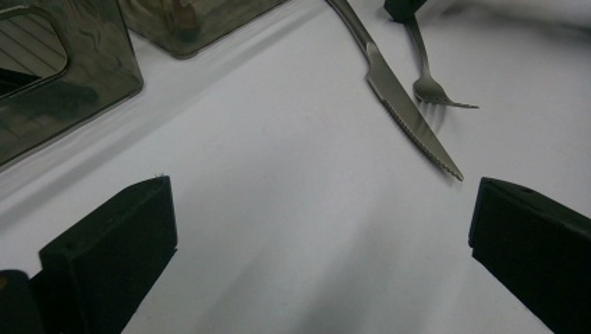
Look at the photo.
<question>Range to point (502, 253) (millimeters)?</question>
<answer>77mm</answer>
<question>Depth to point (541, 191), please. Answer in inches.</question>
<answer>7.1in</answer>
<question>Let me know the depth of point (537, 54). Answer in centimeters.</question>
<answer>27.0cm</answer>
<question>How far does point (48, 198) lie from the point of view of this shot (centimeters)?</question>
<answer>14.2cm</answer>
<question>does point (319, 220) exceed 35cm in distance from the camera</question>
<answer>no</answer>
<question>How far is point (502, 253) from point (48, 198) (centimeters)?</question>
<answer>18.2cm</answer>
